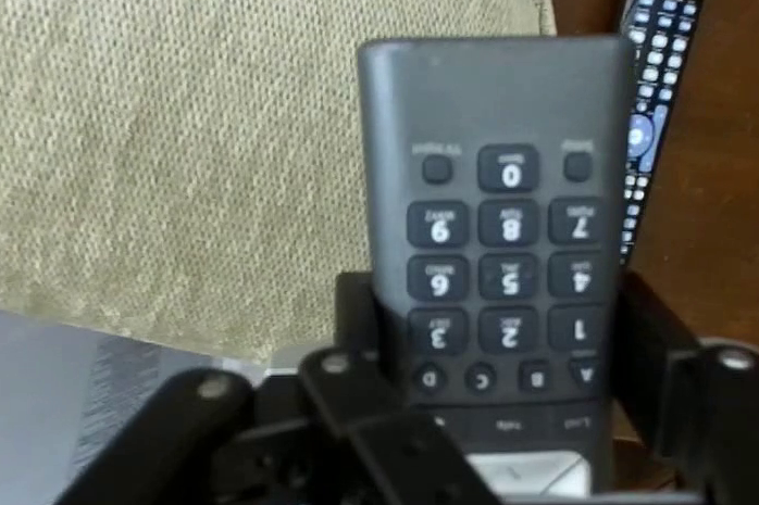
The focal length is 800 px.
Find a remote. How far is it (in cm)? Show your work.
Location: (493, 114)
Edges: (372, 270), (618, 265)
Apparent size = sqrt((618 - 372)^2 + (270 - 265)^2) = 246 px
Physical size: about 4.6 cm
Depth = focal length * physical size / apparent size = 800 * 4.6 / 246 = 15.0 cm
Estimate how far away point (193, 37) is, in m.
0.304
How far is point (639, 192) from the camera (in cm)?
47.8
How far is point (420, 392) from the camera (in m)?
0.153
